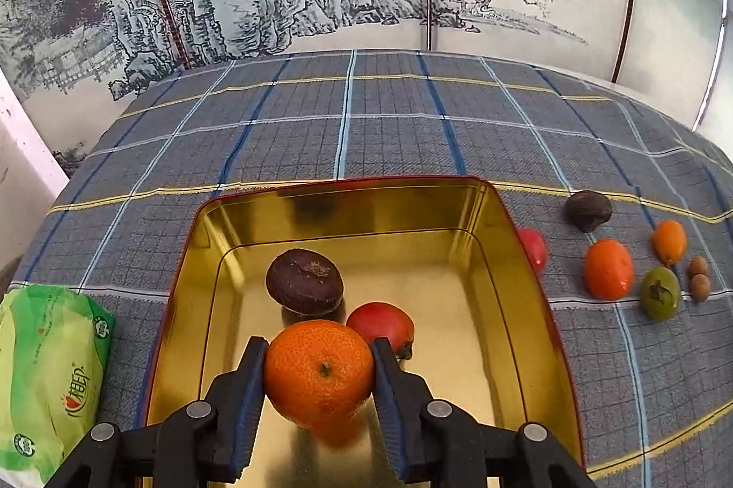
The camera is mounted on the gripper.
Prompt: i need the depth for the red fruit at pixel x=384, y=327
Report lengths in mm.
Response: 148 millimetres

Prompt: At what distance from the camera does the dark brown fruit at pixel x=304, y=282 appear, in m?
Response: 0.167 metres

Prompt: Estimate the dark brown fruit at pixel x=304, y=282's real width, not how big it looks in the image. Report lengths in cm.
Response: 4.2 centimetres

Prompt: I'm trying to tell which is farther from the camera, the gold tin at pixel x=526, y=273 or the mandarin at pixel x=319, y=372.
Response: The gold tin

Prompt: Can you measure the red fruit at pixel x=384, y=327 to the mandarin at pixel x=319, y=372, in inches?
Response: 2.3 inches

